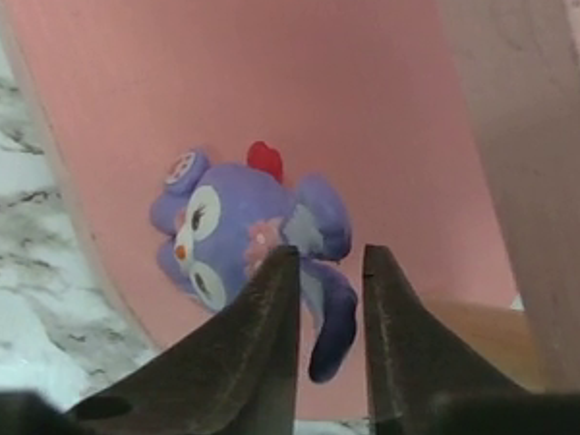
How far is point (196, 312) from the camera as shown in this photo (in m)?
0.220

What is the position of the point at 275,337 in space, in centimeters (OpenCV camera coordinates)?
(-0.2, 1.8, 11.8)

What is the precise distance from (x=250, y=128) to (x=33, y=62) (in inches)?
2.42

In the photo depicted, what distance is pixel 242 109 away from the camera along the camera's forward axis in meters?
0.223

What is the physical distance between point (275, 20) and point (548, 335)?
0.168 metres

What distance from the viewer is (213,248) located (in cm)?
16.7

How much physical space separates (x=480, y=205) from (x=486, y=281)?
27 mm

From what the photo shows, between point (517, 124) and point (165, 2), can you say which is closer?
point (517, 124)

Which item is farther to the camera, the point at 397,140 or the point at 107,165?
the point at 397,140

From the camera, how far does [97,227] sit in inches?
8.33

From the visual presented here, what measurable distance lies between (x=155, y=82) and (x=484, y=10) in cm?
15.7

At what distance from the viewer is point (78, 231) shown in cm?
23.1

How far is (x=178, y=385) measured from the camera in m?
0.084

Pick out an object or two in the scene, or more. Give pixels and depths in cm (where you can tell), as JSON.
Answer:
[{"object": "purple figurine", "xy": [244, 223], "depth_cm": 16.1}, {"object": "dowel post", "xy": [511, 22]}]

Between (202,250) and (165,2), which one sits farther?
(165,2)

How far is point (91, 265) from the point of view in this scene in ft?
0.764

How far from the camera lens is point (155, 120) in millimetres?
211

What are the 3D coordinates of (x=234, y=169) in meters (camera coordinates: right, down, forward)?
(-0.012, -0.011, 0.172)
